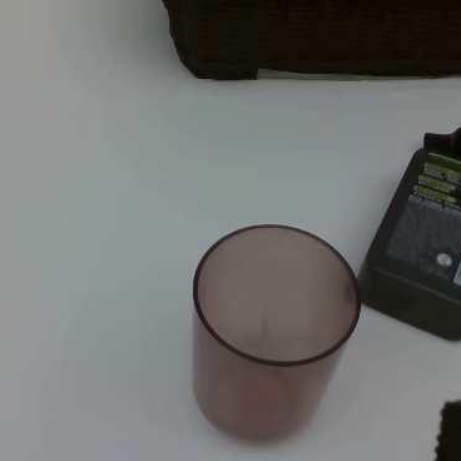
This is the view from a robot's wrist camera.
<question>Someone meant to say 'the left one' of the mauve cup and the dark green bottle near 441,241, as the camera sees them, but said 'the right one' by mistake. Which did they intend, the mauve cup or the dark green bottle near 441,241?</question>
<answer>the mauve cup</answer>
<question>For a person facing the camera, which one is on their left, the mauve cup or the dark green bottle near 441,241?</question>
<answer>the dark green bottle</answer>
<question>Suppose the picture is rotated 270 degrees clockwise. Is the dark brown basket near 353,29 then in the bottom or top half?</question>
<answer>top</answer>
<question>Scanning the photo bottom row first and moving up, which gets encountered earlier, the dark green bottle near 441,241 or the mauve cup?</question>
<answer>the mauve cup</answer>
